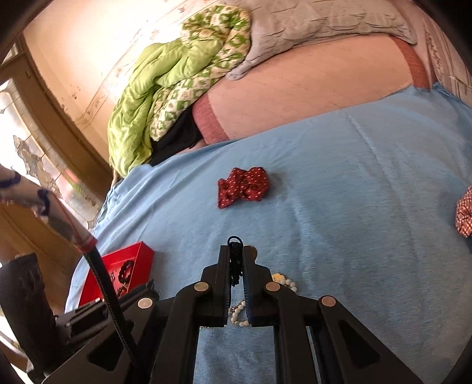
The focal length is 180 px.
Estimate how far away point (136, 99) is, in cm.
51.6
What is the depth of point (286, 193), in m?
0.262
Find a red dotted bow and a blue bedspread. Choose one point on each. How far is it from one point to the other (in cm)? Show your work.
Red dotted bow: at (250, 184), depth ≈ 27.3 cm
Blue bedspread: at (354, 218), depth ≈ 17.8 cm
Gap in the image plane ≈ 12.6 cm
Depth gap = 27.3 − 17.8 = 9.5 cm
Straight-line distance = √(gap in the image plane² + depth gap²) = √(12.6² + 9.5²) = 15.8 cm
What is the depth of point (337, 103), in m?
0.359
